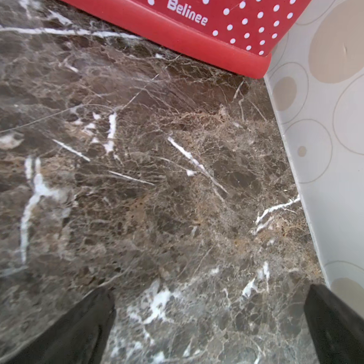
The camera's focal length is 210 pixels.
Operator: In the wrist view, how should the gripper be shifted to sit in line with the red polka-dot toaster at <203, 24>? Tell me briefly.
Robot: Move the gripper 10 mm to the left and 128 mm up.
